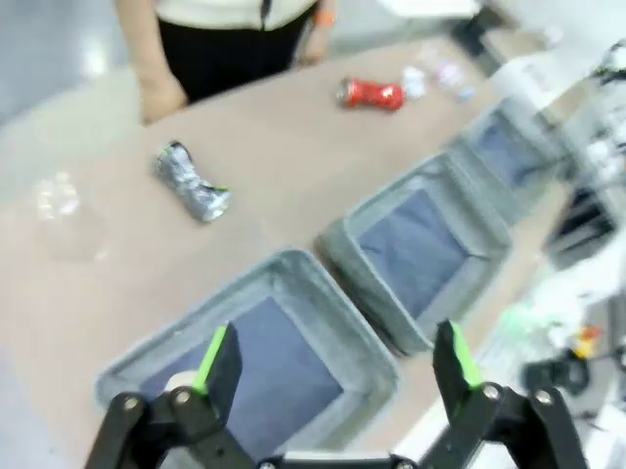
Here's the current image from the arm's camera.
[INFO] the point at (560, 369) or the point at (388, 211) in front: point at (388, 211)
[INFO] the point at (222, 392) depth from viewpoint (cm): 11.3
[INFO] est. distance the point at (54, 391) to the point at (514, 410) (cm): 44.7
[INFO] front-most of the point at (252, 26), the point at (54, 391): point at (54, 391)
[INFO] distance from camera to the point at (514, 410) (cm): 8.6
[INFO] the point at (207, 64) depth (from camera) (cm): 57.5
